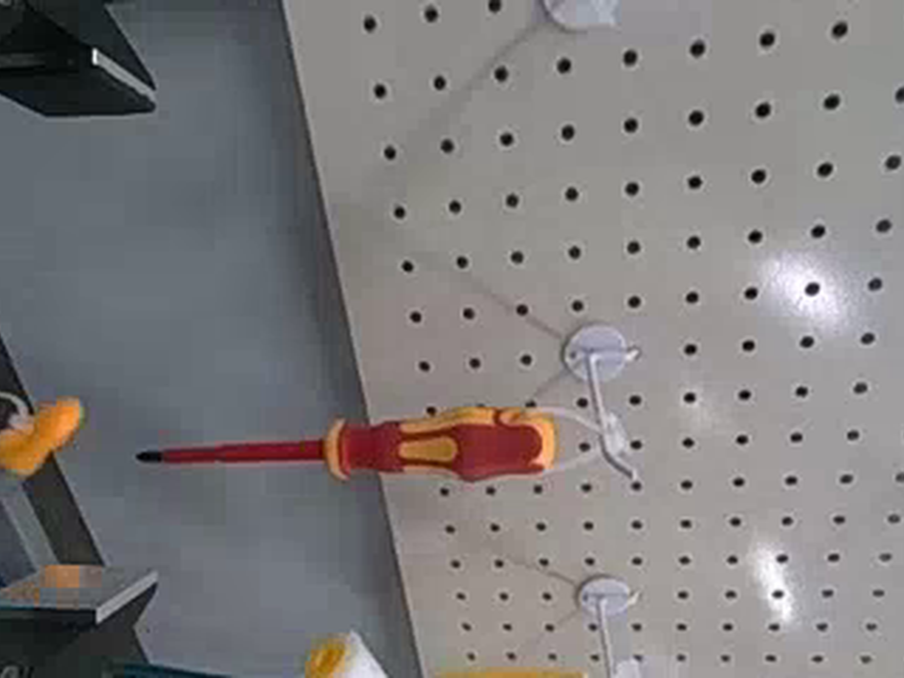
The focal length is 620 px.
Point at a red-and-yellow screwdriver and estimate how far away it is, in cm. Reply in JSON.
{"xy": [478, 444], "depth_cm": 25.6}
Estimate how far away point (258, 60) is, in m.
0.32
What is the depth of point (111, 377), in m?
0.41
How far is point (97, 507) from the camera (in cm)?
46.7
